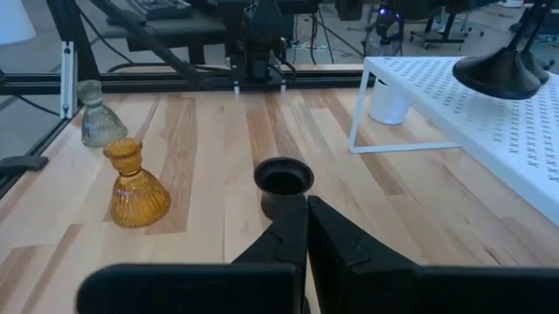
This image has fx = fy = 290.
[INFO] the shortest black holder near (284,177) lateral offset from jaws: 9 millimeters left.
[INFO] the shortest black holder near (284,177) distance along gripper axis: 50 millimeters.
